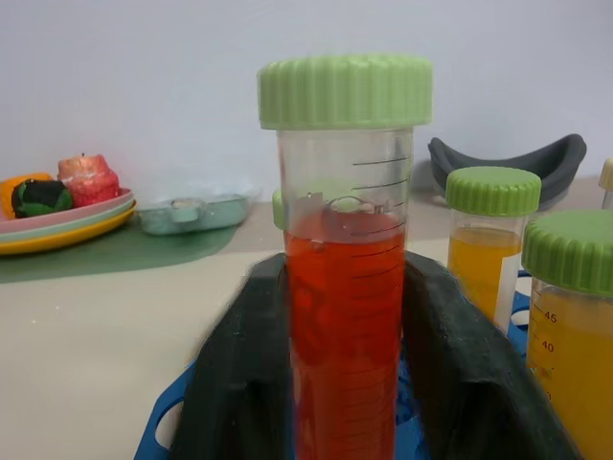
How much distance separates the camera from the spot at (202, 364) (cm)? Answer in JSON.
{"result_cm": 6.6}
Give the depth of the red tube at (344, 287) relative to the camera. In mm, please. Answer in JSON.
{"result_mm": 83}
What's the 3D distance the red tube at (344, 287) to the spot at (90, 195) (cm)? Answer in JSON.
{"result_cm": 51.1}
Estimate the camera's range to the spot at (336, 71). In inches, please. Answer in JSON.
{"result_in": 2.6}
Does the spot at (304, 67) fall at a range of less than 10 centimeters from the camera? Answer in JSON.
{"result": true}
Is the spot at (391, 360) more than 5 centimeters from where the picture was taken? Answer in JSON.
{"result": true}
